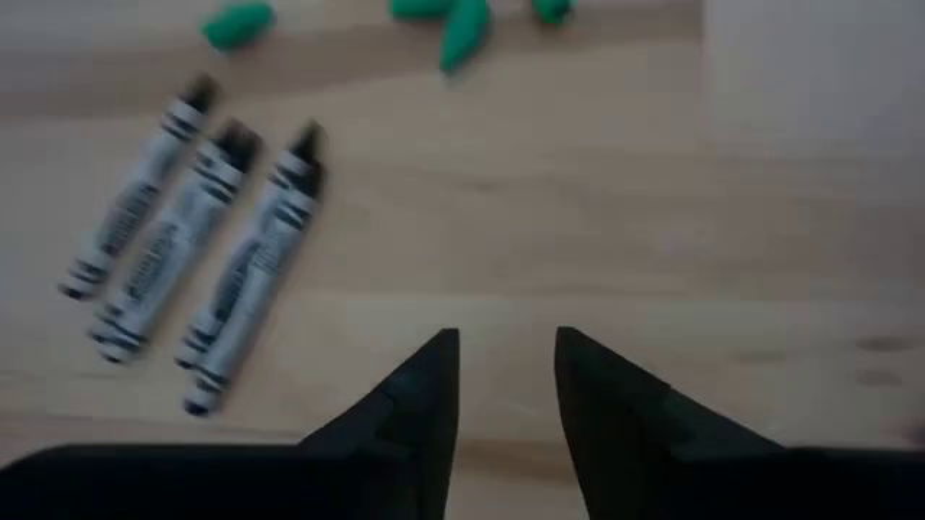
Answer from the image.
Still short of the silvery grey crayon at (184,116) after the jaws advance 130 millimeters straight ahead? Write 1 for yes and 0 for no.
0
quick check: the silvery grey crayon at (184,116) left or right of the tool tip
Left
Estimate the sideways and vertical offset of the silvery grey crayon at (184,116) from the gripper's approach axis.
Left 113 millimeters, then up 46 millimeters
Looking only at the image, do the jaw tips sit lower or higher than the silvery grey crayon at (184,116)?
Lower
